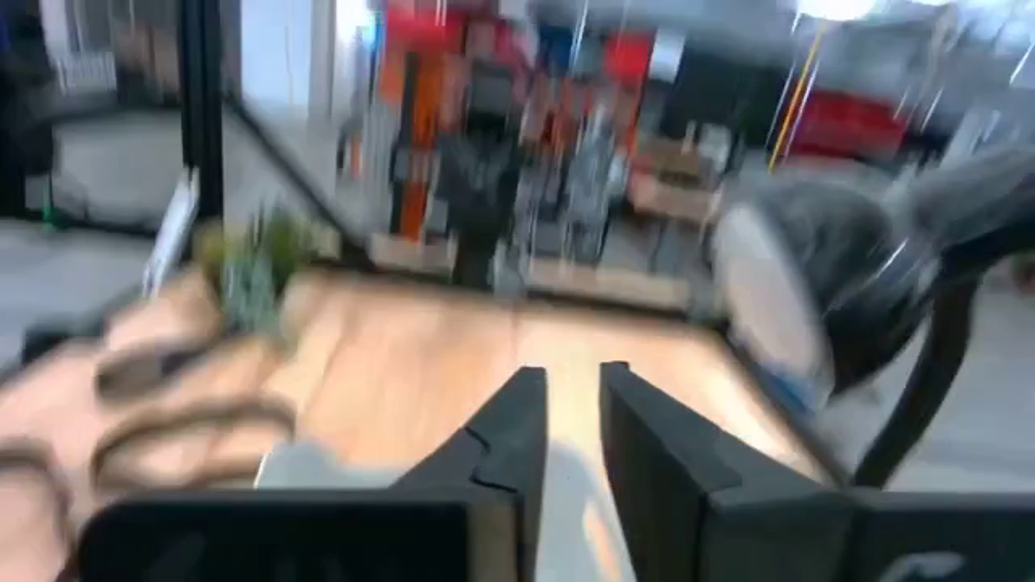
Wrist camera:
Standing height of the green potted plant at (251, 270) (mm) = 100
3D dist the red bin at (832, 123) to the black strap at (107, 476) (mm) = 4235
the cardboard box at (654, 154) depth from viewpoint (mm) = 3662
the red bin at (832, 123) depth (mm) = 3569
